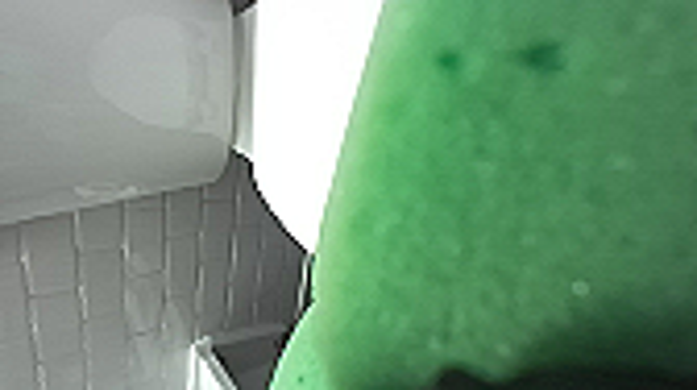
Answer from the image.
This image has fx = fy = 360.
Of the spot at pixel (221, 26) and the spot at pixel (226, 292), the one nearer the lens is the spot at pixel (221, 26).
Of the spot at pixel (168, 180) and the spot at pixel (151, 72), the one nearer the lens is the spot at pixel (151, 72).
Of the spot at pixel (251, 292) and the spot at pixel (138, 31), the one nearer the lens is the spot at pixel (138, 31).
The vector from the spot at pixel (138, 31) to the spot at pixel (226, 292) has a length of 26.3 in.
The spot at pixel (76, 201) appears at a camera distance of 20.1 in.
